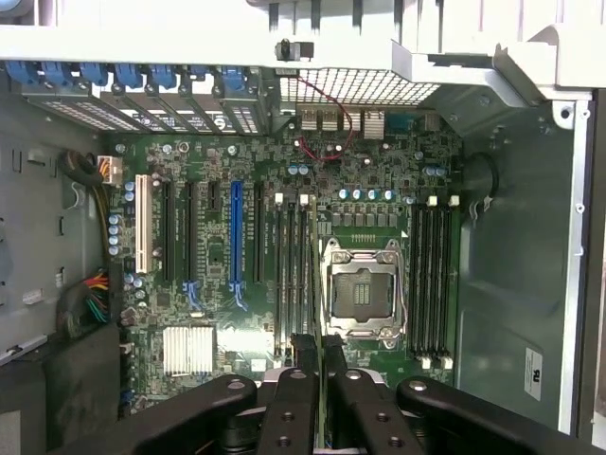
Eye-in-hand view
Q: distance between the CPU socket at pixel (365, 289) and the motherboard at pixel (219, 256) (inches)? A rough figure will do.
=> Straight line: 5 inches.
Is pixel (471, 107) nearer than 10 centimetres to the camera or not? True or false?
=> False
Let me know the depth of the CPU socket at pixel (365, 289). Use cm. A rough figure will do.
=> About 35 centimetres.
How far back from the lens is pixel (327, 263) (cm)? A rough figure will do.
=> 34 centimetres from the camera.
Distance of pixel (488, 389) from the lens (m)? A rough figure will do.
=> The depth is 0.30 metres.
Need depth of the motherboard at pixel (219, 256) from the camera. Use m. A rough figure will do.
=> The camera is 0.34 metres from the motherboard at pixel (219, 256).
